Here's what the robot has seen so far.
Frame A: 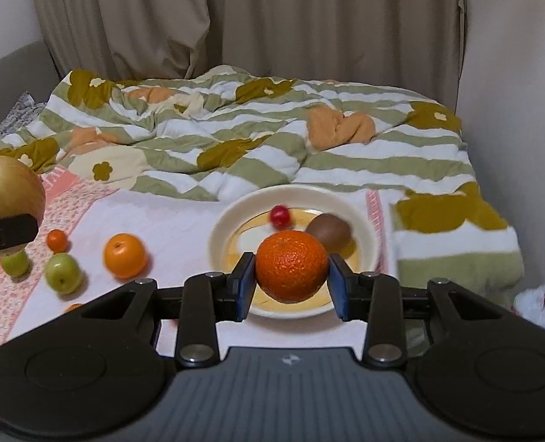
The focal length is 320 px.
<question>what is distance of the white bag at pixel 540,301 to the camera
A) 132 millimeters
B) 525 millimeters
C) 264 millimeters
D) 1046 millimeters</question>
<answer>B)</answer>
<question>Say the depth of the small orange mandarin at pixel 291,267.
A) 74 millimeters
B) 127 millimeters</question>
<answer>B)</answer>
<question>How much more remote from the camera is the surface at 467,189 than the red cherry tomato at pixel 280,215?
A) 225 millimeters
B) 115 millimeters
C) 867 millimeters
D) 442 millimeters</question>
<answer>A)</answer>
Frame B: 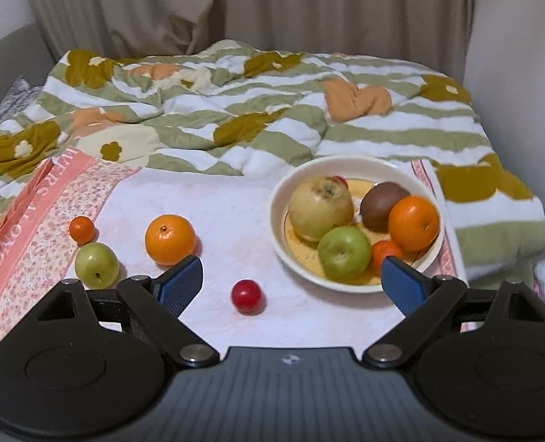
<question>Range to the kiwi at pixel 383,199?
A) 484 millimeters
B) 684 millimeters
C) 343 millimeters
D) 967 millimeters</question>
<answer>C)</answer>
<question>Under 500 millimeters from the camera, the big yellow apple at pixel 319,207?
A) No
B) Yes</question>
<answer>B)</answer>
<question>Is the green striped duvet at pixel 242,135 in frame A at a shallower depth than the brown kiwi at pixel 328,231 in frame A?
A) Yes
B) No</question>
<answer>B)</answer>
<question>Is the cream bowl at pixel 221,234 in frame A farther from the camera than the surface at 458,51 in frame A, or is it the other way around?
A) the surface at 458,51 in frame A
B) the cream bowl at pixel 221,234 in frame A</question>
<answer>A)</answer>
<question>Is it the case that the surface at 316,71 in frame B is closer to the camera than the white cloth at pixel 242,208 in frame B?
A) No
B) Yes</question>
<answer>A)</answer>
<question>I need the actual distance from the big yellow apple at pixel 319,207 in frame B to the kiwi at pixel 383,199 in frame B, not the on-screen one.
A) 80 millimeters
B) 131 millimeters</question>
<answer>A)</answer>
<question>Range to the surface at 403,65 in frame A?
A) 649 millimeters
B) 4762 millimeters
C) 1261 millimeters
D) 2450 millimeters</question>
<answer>C)</answer>
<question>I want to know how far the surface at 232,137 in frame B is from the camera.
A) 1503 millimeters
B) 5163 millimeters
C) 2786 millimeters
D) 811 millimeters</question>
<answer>D)</answer>
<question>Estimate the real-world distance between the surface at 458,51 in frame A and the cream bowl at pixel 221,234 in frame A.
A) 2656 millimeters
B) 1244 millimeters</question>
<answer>B)</answer>
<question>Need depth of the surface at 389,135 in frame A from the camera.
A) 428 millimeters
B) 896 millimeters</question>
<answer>B)</answer>
